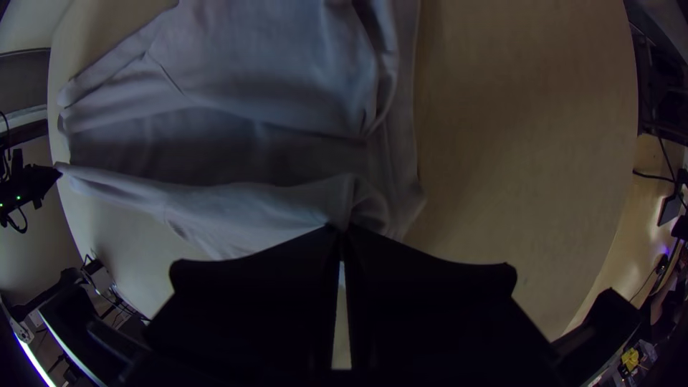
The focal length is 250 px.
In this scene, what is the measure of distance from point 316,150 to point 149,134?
0.168 m

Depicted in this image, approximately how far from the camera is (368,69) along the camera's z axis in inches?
5.30

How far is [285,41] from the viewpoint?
0.460 ft

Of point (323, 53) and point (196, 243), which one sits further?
point (196, 243)

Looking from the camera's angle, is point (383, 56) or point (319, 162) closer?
point (383, 56)

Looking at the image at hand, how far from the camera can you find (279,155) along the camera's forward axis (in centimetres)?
16.7

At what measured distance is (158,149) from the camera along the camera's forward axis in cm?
18.3

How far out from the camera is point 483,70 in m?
0.141

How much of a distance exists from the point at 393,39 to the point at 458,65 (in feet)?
0.164

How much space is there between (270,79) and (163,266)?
0.303 m

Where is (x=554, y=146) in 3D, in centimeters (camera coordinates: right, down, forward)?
(16.9, -1.4, 14.2)

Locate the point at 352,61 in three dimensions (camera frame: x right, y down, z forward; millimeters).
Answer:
(6, -59, 136)

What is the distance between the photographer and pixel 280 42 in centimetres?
14.1

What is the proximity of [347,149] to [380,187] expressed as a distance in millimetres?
32

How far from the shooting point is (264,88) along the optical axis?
151mm

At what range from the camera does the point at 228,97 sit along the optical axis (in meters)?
0.156

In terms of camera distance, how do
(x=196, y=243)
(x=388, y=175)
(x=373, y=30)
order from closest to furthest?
(x=373, y=30)
(x=388, y=175)
(x=196, y=243)

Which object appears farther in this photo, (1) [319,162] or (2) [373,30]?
(1) [319,162]

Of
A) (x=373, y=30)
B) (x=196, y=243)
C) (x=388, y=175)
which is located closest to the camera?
(x=373, y=30)

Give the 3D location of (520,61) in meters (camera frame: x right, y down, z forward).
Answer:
(0.129, -0.074, 0.133)

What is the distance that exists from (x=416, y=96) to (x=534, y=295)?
0.246 metres

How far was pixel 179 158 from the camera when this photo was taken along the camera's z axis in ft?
0.598

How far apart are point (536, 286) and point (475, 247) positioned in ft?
0.363
